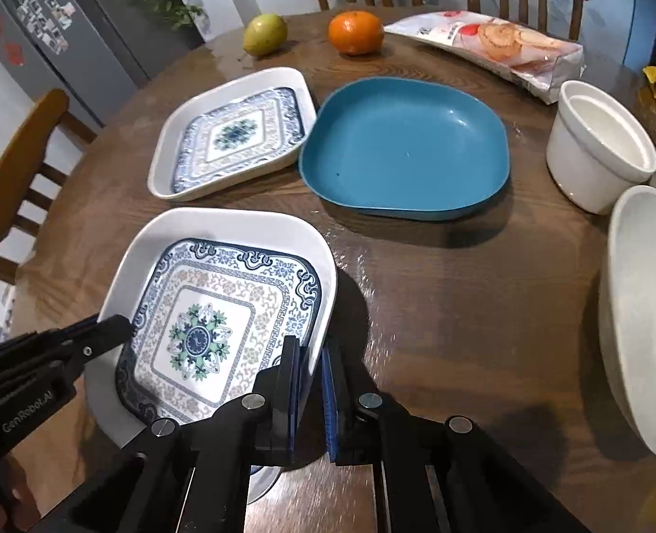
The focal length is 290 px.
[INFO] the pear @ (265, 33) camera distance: 274 millimetres
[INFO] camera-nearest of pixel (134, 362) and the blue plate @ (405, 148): Pixel (134, 362)
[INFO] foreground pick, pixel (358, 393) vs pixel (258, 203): Pixel (358, 393)
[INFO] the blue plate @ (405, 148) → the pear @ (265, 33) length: 256 millimetres
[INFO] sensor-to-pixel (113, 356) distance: 149 millimetres
